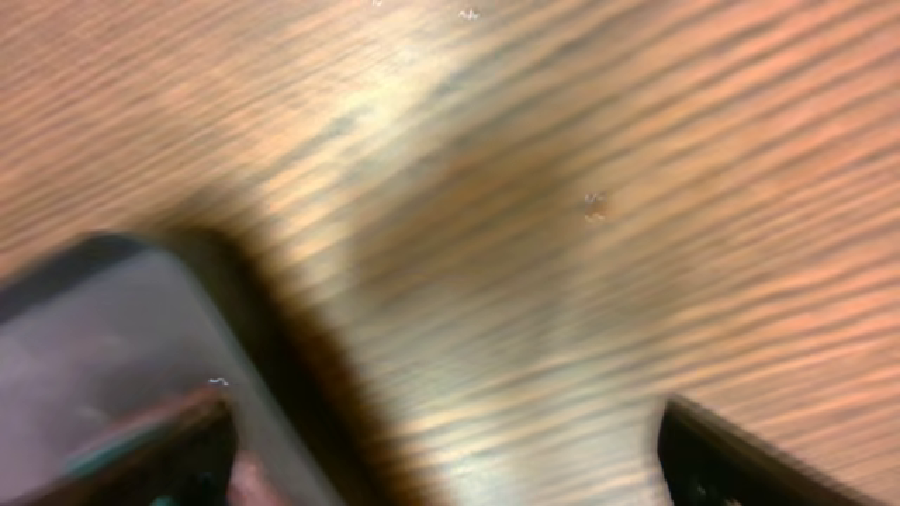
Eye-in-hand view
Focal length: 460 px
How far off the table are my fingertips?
The drop is 0.09 m.

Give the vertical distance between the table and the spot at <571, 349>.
Its height is 0.00 m.

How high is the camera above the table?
The camera is at 0.17 m.

